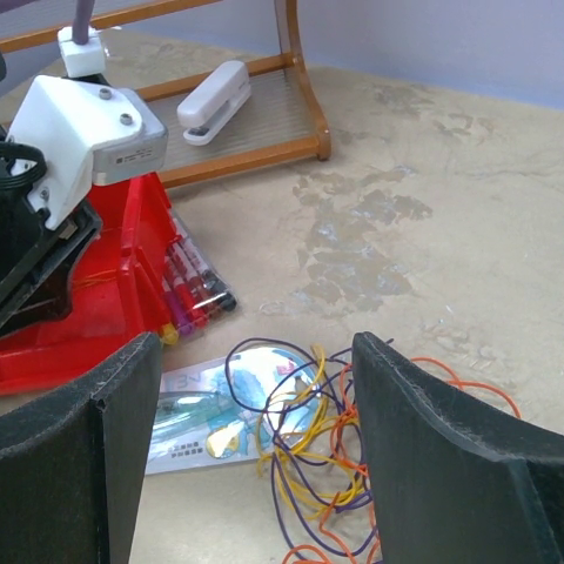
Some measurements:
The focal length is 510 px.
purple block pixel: not in view
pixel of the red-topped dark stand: red-topped dark stand not found
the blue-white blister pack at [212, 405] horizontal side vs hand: left
